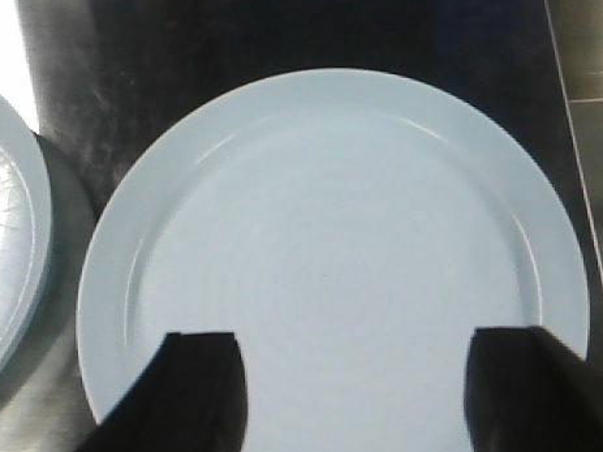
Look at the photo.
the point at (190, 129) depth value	0.269 metres
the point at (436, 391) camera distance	0.238 metres
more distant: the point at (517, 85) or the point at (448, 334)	the point at (517, 85)
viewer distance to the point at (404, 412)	0.236 metres
